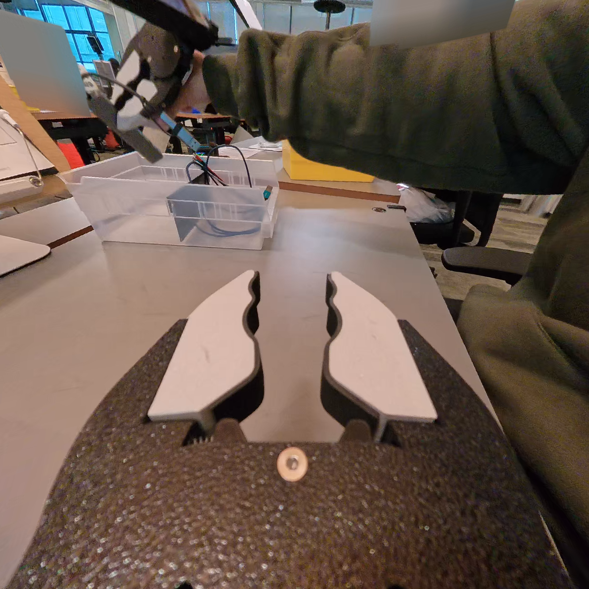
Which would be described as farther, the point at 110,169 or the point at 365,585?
the point at 110,169

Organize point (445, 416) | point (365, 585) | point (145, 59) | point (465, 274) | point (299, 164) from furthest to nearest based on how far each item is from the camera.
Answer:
1. point (465, 274)
2. point (299, 164)
3. point (145, 59)
4. point (445, 416)
5. point (365, 585)

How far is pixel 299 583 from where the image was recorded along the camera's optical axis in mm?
36

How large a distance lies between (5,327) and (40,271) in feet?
0.374

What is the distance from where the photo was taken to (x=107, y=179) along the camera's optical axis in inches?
13.27

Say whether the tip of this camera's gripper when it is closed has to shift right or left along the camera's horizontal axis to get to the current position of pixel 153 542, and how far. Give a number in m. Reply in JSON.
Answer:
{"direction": "left", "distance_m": 0.022}

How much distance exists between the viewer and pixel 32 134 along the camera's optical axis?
32.5 centimetres

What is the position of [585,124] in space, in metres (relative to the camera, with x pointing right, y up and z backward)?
(0.283, 0.166, -0.241)

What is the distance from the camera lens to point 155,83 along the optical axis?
32.1cm

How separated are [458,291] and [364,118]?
5.471ft

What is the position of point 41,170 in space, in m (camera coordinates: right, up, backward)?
(-0.327, 0.160, -0.319)

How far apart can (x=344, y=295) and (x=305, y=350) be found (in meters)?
0.159

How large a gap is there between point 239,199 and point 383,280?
0.239 m

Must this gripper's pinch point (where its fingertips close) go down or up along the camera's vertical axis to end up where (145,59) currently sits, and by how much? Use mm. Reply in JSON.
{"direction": "up", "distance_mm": 298}

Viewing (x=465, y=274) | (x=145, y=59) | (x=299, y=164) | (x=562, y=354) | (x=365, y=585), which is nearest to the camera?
(x=365, y=585)

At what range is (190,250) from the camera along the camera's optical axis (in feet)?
1.315

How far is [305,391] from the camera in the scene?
0.710 feet

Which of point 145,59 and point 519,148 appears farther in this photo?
point 145,59

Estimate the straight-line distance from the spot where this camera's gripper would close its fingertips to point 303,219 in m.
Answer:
0.425

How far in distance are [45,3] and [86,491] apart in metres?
8.603

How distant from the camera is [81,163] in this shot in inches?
102.75

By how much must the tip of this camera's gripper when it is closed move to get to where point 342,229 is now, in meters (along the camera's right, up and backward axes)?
(0.099, 0.122, -0.362)

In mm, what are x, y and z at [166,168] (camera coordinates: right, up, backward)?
(-266, 262, -514)

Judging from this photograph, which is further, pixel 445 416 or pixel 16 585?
pixel 445 416

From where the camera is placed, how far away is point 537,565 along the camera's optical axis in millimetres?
40

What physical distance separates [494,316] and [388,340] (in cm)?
27.7

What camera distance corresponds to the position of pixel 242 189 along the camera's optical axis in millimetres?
343
